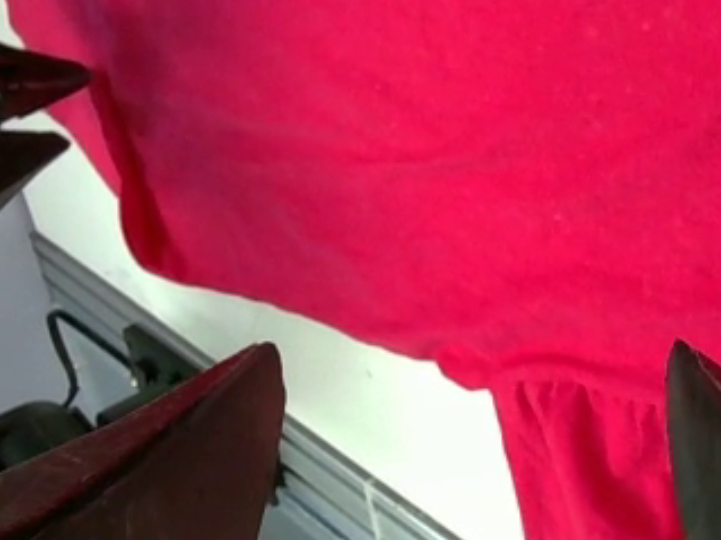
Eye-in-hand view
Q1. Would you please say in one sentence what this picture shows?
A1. The picture shows a red fabric item, probably a shirt, lying on a white surface with dark gripper parts around the edges of the view.

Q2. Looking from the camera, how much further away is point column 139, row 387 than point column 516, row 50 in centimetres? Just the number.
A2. 45.4

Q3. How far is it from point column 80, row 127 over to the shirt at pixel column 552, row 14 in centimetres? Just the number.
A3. 43.0

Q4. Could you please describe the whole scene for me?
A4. A bright red piece of fabric, which looks like a garment, is spread out on a white surface. Dark gripper parts reach in from the left, the lower left and the right edge. Beyond the edge of the surface, at the lower left, there are grey areas and some black equipment.

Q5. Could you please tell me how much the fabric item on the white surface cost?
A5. I'm sorry, but I can't tell its price from the photo.

